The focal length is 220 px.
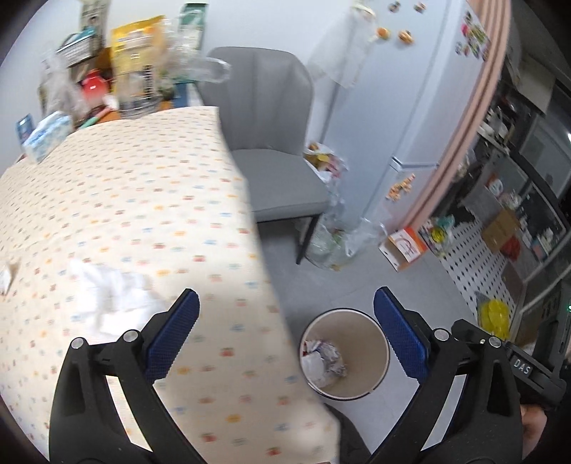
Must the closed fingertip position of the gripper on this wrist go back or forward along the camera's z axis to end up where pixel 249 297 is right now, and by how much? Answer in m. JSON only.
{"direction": "forward", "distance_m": 0.048}

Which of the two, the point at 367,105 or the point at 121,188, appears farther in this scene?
the point at 367,105

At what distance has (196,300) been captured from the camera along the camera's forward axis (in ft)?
0.357

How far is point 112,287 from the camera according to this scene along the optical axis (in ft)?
0.413

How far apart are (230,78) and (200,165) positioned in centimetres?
65.7

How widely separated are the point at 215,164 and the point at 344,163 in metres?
0.959

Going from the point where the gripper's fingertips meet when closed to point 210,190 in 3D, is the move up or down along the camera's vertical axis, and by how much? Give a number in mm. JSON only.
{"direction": "up", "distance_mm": 82}

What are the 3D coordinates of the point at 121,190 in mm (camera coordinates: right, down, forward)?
(-217, -51, 229)

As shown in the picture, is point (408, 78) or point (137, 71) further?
point (408, 78)

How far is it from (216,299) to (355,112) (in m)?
1.076

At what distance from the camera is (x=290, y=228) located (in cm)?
124.7

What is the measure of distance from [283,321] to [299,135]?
0.871m

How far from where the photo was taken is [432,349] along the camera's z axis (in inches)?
2.32

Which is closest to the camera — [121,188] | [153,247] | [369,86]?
[153,247]

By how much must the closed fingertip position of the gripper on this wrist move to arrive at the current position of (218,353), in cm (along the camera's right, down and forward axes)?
(-5.0, 5.9, 1.0)

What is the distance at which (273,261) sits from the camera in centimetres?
108.6

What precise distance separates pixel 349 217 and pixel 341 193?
0.470 ft

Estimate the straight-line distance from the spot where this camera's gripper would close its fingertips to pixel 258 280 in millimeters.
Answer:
70

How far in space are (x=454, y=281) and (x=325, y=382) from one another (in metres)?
1.299

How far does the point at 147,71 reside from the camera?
1.041 ft

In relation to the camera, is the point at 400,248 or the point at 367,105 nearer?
the point at 367,105

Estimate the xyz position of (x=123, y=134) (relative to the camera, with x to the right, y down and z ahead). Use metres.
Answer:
(-0.334, -0.195, 0.329)

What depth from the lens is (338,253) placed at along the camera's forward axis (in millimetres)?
1012

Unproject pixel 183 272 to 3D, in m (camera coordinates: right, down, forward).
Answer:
(-0.092, 0.039, 0.180)

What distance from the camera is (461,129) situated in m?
0.788

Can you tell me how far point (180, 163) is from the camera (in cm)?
28.6

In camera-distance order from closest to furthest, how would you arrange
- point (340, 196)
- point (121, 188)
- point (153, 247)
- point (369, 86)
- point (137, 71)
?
point (153, 247), point (121, 188), point (137, 71), point (369, 86), point (340, 196)
